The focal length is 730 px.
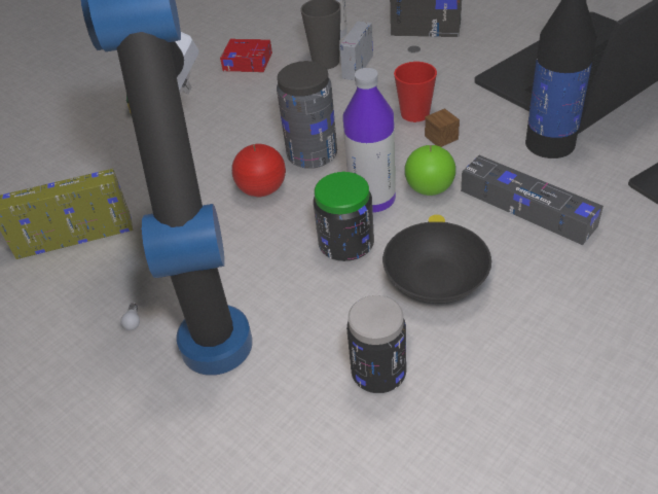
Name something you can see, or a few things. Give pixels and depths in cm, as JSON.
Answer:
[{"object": "box", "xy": [356, 49], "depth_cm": 127.7}, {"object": "cup", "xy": [414, 94], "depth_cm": 116.5}, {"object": "cube", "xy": [441, 128], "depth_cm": 113.3}, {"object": "bulb", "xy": [131, 318], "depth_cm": 92.8}]

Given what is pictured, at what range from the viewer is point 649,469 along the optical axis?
753 mm

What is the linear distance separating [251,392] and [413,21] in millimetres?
839

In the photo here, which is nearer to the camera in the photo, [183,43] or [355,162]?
[183,43]

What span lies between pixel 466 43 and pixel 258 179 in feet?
1.83

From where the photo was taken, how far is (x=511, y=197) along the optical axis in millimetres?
1018

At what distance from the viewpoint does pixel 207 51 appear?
4.698 feet

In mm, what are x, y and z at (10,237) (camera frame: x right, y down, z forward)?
(-449, -14, 1026)

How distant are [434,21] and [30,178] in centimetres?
78.1

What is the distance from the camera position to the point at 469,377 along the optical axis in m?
0.85

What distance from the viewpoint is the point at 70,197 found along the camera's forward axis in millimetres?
1009

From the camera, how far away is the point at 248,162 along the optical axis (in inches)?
41.71

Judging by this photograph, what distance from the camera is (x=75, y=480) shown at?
2.620 feet

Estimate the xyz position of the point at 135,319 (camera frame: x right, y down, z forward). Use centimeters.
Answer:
(-24.8, 9.3, 93.1)

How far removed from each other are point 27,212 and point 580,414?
0.76m

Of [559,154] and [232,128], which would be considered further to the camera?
[232,128]

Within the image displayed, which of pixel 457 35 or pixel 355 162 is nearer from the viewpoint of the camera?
pixel 355 162

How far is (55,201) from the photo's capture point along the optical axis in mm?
1006
